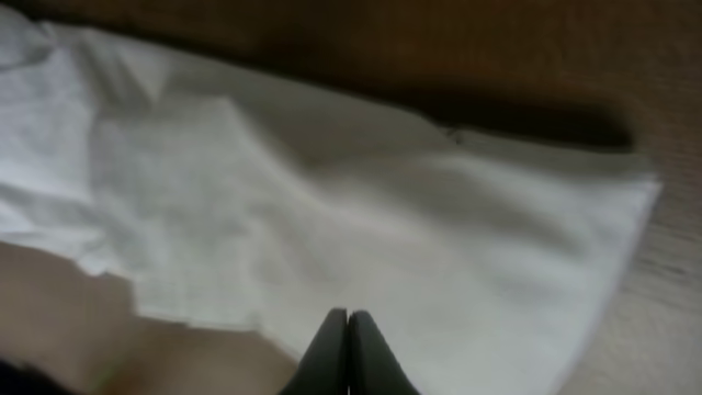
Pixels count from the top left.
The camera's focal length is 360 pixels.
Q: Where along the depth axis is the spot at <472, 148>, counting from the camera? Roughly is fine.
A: 14 centimetres
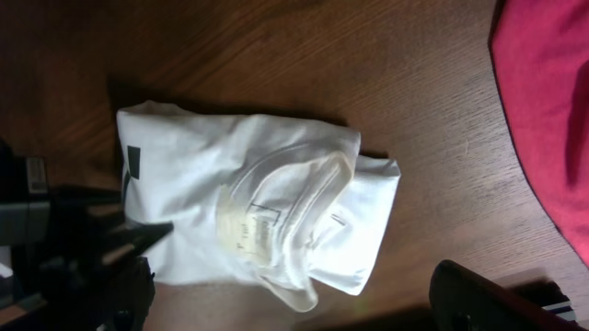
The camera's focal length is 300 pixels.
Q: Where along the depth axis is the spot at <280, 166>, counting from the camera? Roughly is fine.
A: 22 centimetres
